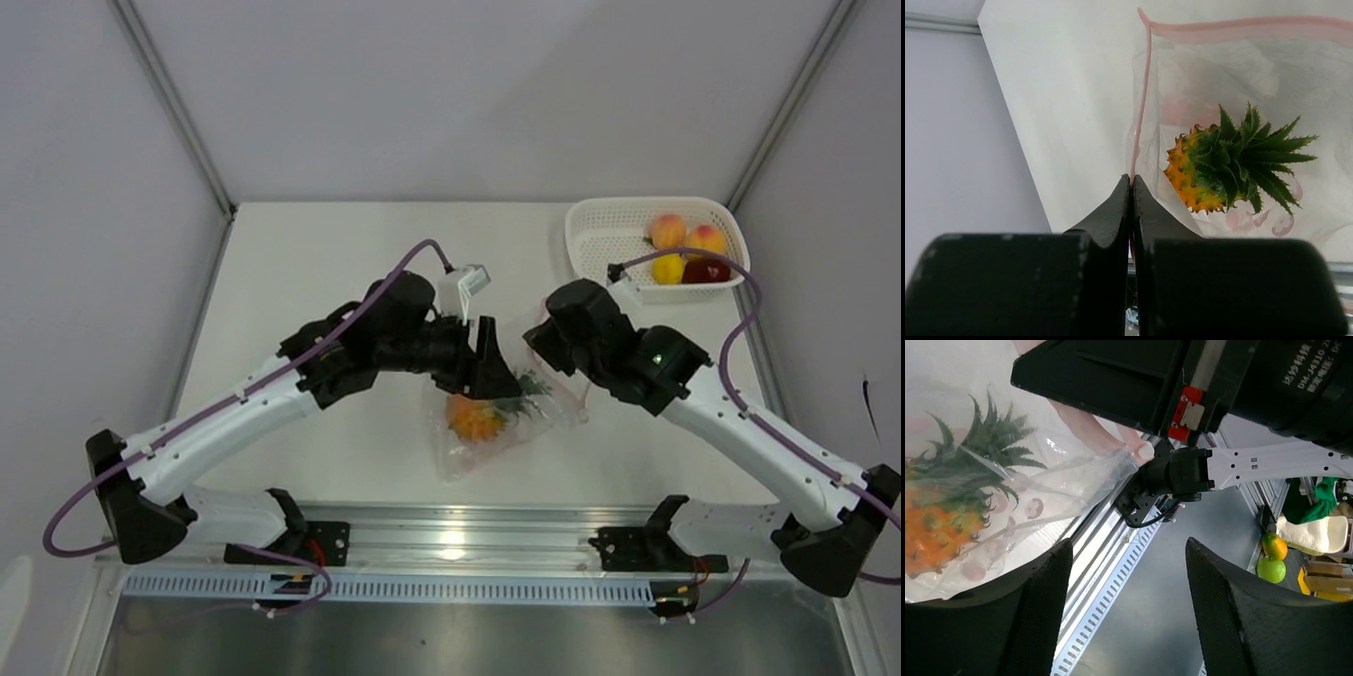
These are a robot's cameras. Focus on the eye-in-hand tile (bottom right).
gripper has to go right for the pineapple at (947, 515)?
No
